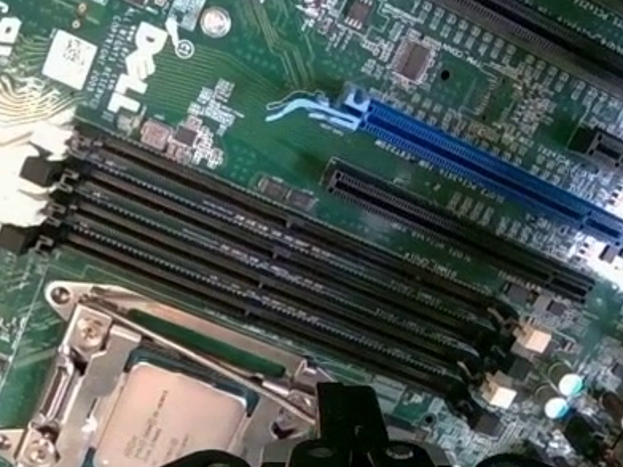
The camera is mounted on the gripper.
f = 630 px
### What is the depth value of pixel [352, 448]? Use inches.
around 4.4 inches

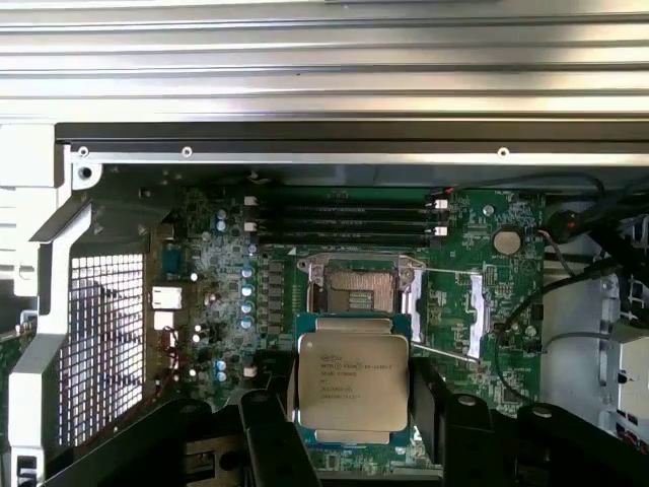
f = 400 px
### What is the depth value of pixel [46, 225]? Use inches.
around 7.5 inches

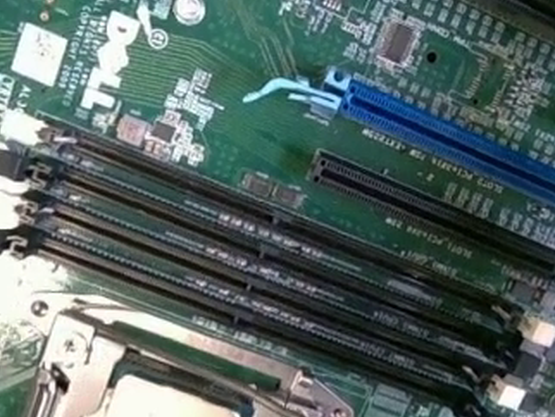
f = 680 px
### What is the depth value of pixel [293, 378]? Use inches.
around 7.9 inches

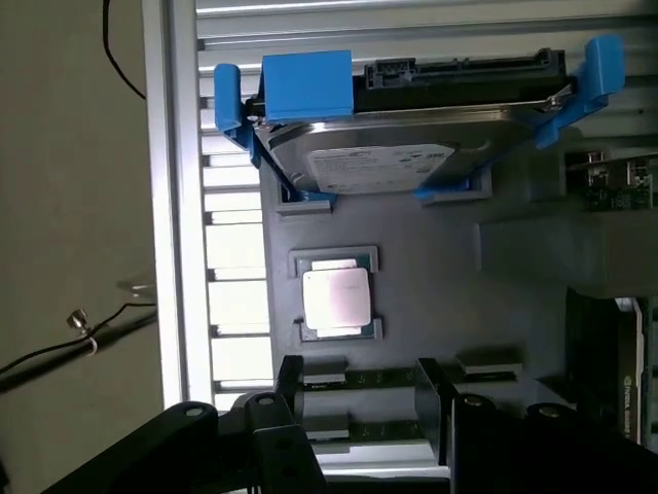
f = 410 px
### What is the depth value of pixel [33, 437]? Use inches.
around 45.5 inches

